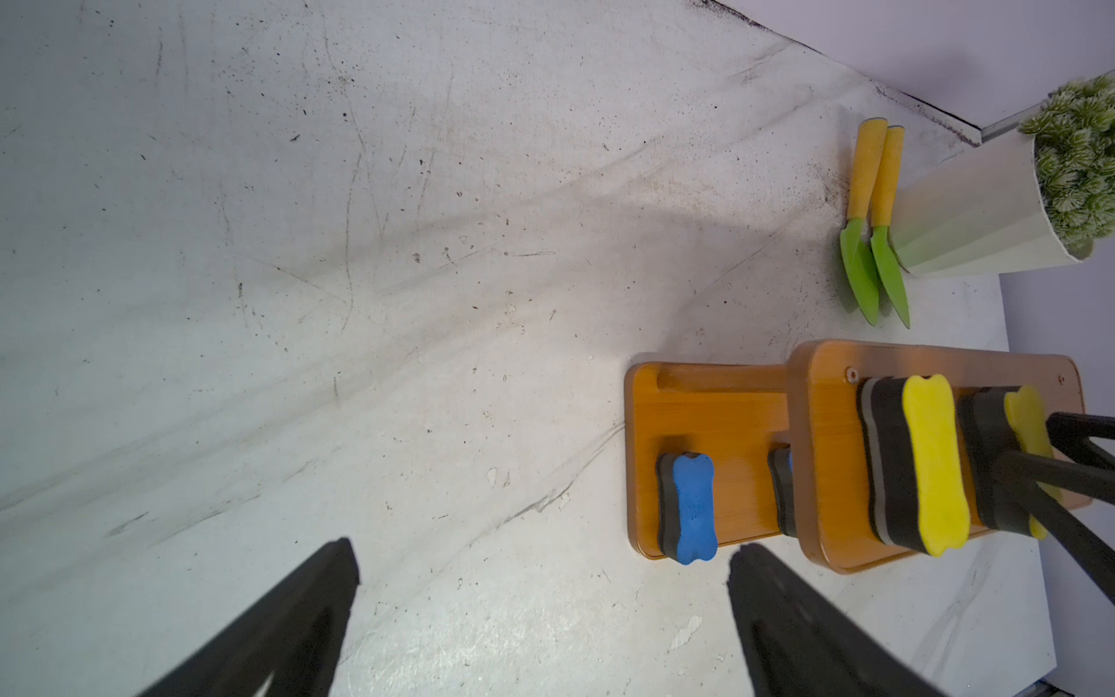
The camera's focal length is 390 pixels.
**In the real world, how wide is the blue eraser? Answer in cm. Number only.**
3.9

**The white plant pot near [970, 226] and the blue eraser near [687, 518]: distance? Answer in cm. Number only.**
41.7

